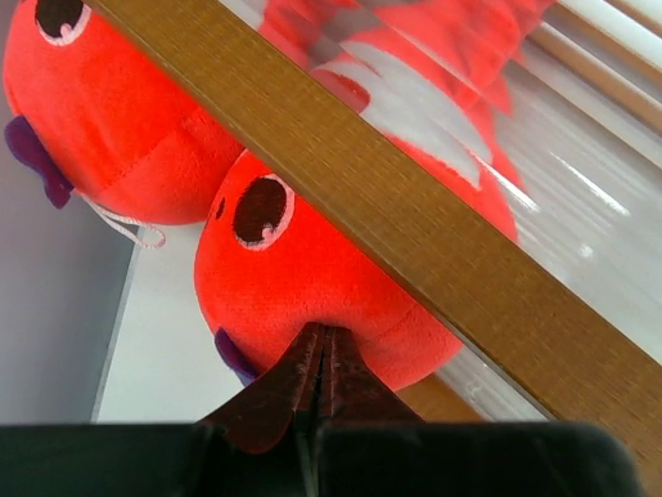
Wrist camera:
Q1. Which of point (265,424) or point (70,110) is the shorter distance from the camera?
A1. Pretty sure it's point (265,424).

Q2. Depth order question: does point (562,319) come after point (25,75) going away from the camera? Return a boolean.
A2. false

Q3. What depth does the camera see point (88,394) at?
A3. 28.5 centimeters.

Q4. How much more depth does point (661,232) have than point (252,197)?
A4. Approximately 8.1 centimeters.

